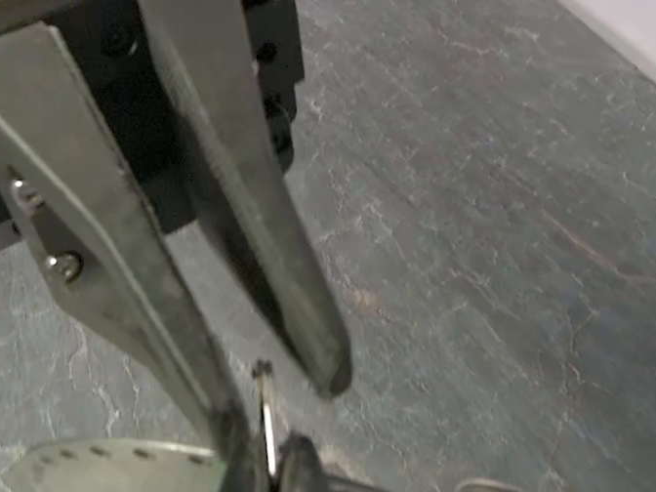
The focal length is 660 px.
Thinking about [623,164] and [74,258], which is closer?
[74,258]

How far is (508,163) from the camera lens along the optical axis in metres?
0.599

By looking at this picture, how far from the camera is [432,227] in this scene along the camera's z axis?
1.840 ft

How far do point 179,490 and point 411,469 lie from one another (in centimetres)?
14.5

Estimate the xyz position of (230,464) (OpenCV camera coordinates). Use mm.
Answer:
(-13, 26, 93)

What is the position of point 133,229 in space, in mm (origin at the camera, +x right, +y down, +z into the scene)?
(-33, -3, 109)

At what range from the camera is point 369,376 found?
48.9cm

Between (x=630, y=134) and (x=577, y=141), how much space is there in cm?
4.9

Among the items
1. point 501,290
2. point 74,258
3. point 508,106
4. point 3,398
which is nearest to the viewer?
point 74,258

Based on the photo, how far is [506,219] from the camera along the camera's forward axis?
0.564 m

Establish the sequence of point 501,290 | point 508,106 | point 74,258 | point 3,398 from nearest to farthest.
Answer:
point 74,258, point 3,398, point 501,290, point 508,106

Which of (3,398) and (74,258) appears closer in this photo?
(74,258)

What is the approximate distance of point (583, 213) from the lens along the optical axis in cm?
56.8

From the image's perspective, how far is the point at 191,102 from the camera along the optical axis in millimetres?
121

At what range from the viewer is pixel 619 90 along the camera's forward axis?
65.1cm

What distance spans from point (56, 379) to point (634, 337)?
41.1 centimetres

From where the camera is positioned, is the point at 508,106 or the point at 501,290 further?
the point at 508,106

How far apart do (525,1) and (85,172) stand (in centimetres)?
72.5

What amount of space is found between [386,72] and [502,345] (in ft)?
0.949

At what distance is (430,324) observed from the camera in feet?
1.677

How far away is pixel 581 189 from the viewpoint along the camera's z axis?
0.582 m

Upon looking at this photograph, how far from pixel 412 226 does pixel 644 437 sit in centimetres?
20.2

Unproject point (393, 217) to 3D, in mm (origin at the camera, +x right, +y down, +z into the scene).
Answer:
(54, -27, 565)
